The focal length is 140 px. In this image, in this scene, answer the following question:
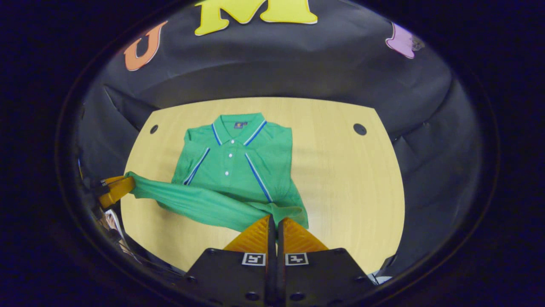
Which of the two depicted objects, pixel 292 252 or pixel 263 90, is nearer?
pixel 292 252

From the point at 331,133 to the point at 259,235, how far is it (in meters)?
0.40

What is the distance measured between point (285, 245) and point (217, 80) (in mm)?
545

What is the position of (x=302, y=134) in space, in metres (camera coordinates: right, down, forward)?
(0.087, -0.080, 0.409)

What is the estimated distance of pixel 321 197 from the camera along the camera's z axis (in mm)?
316

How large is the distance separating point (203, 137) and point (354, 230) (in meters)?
0.55

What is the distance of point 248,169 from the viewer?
0.35m

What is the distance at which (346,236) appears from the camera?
0.26 m

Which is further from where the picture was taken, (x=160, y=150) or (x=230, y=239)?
(x=160, y=150)

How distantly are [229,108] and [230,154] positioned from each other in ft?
0.76

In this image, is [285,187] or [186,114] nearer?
[285,187]

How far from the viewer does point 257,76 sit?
1.273 feet

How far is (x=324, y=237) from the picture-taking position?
0.27 meters

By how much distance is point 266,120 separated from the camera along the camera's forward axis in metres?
0.44

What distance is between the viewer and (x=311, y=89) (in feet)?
1.45

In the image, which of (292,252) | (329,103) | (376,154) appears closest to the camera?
(292,252)

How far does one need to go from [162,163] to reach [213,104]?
0.33 m

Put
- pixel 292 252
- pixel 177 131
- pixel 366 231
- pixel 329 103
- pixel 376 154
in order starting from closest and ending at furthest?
1. pixel 292 252
2. pixel 366 231
3. pixel 376 154
4. pixel 177 131
5. pixel 329 103

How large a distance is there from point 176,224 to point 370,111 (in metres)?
0.87

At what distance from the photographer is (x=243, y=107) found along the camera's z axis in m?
0.47

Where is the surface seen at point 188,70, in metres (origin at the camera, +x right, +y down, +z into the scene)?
(-0.307, -0.351, 0.313)

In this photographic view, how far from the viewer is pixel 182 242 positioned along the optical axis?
0.800 feet

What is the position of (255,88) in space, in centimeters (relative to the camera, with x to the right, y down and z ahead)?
(-7.2, -29.2, 44.8)
